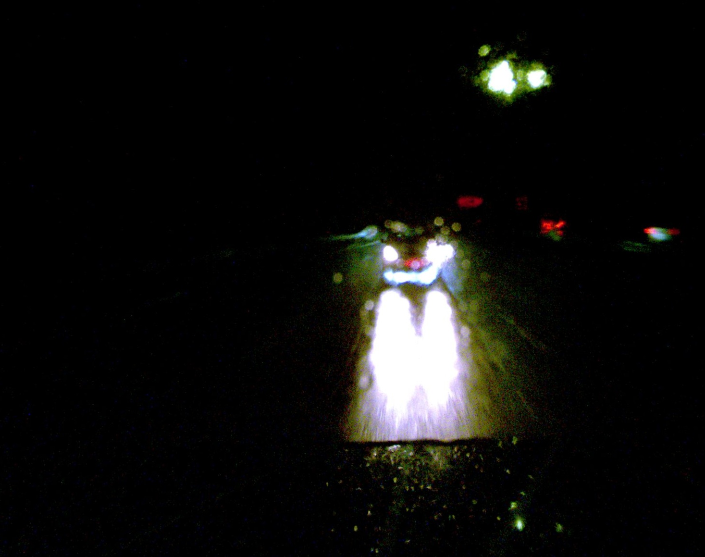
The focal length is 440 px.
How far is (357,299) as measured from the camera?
9.58 meters

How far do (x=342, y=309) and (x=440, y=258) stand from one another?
13.7 feet

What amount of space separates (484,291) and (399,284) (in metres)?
2.30

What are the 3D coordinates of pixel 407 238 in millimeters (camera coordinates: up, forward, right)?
(1057, 11559, 1440)

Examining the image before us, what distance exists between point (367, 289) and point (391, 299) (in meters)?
0.65

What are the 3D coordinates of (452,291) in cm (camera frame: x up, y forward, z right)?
(-32, 998, 229)

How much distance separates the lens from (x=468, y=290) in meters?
9.99

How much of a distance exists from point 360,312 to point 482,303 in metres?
2.41

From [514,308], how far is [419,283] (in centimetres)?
347

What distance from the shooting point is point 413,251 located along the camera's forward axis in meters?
11.7

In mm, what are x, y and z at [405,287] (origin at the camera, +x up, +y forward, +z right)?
(-225, 11025, 1325)

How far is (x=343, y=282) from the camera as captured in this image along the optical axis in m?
12.0

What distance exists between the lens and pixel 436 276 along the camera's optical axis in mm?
11767

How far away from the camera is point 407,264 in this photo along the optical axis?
1104 cm

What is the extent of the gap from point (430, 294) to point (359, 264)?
7.48m

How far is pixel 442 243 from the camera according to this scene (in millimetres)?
12039

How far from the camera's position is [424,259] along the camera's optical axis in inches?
454

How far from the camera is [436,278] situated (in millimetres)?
11884
